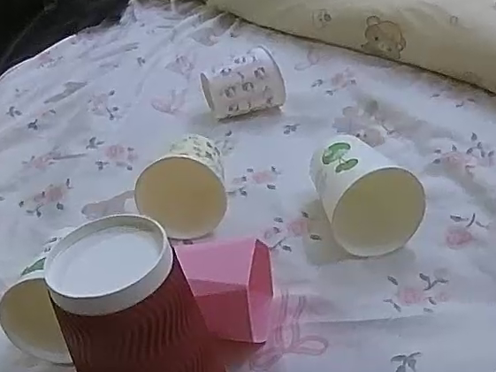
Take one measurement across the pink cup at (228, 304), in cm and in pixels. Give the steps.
Physical size ≈ 6.1 cm
Edges: (222, 240), (233, 343)
Apparent size = √((233 - 222)² + (343 - 240)²) = 104 px
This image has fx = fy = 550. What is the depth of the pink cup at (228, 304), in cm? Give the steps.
Depth = focal length × physical size / apparent size = 550 × 6.1 / 104 = 32.3 cm
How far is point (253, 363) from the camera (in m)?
0.326
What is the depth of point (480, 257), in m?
0.342
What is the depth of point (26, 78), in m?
0.715
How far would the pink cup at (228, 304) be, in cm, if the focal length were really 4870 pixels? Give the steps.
Depth = focal length × physical size / apparent size = 4870 × 6.1 / 104 = 285.6 cm
